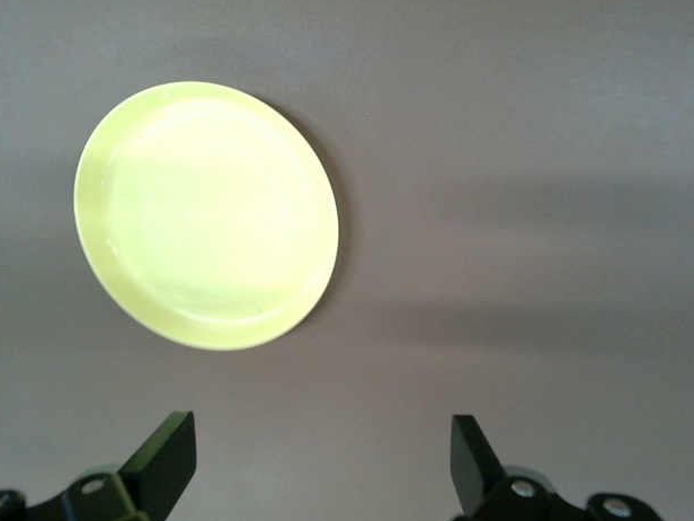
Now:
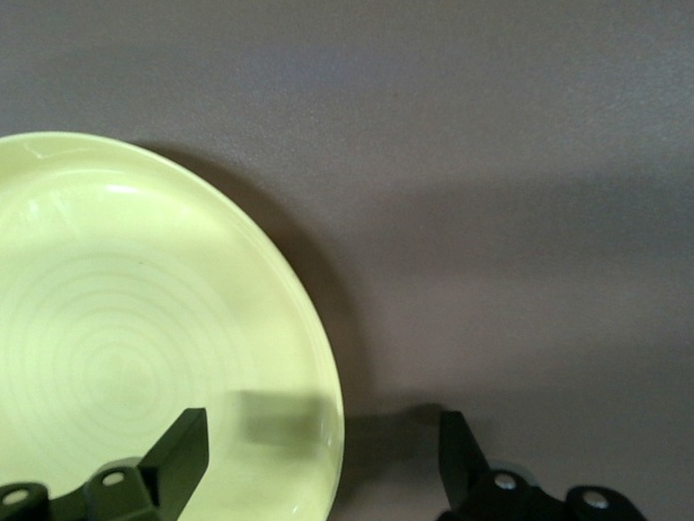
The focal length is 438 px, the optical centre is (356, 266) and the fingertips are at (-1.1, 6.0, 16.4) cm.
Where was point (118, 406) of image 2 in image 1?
[211, 235]
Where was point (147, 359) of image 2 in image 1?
[231, 209]
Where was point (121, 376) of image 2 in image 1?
[214, 219]
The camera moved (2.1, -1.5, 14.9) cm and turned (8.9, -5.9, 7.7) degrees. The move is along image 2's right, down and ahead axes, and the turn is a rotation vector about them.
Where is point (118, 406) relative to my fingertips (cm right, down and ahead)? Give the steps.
Same point in image 1: (211, 235)
Lens distortion: small
Corrected for the turn = (211, 235) rotated by (-8.9, 5.9, -7.7) degrees = (261, 319)
Parallax in x = 261 - 118 = 143 px
Pixels from centre = 261 - 356 = -95 px
Depth = (focal length · move right - pixels from centre · move ahead) / parallax = (438 · 2.1 - (-95) · 14.9) / 143 = (919.8 - (-1415.5)) / 143 = 2335.3 / 143 = 16.3 cm
Right of the camera = (x - centre x) · depth / focal length = (118 - 356) · 16.3 / 438 = -8.9 cm
Down from the camera = (y - centre y) · depth / focal length = (406 - 266) · 16.3 / 438 = 5.2 cm
Offset = (right, down, depth) - fingertips = (-8.9, 5.2, 16.3) - (-1.1, 6.0, 16.4) = (-7.8, -0.8, -0.1) cm
Is that point where the fingertips would close? no
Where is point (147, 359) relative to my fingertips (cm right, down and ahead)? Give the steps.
Same point in image 1: (231, 209)
Lens distortion: small
Corrected for the turn = (231, 209) rotated by (-8.9, 5.9, -7.7) degrees = (277, 292)
Parallax in x = 277 - 147 = 130 px
Pixels from centre = 277 - 356 = -79 px
Depth = (focal length · move right - pixels from centre · move ahead) / parallax = (438 · 2.1 - (-79) · 14.9) / 130 = (919.8 - (-1177.1)) / 130 = 2096.9 / 130 = 16.1 cm
Right of the camera = (x - centre x) · depth / focal length = (147 - 356) · 16.1 / 438 = -7.7 cm
Down from the camera = (y - centre y) · depth / focal length = (359 - 266) · 16.1 / 438 = 3.4 cm
Offset = (right, down, depth) - fingertips = (-7.7, 3.4, 16.1) - (-1.1, 6.0, 16.4) = (-6.6, -2.6, -0.3) cm
Is that point where the fingertips would close? no
